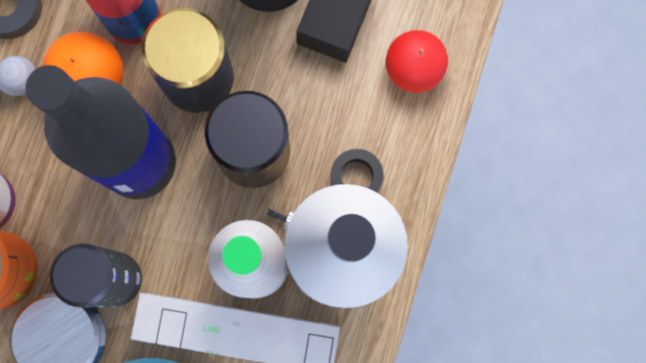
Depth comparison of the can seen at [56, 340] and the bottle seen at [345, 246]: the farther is the can.
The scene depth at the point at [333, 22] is 32.6 inches.
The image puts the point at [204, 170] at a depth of 33.4 inches.
